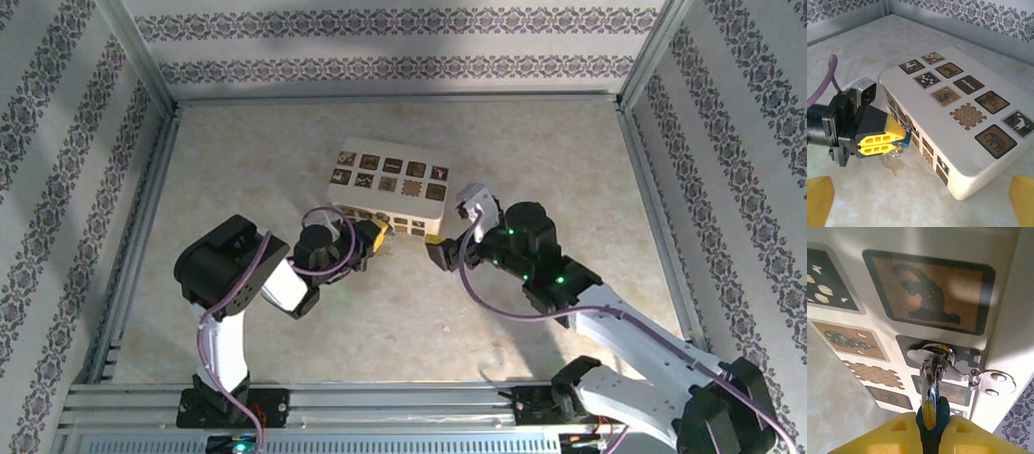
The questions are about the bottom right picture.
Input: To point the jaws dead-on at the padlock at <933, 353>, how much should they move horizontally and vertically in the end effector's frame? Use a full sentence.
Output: Relative to where the gripper currently aims, the padlock at <933, 353> lies 1 millimetre to the right and 28 millimetres up.
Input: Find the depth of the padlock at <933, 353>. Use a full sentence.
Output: From the viewpoint of this photo, the padlock at <933, 353> is 87 millimetres away.
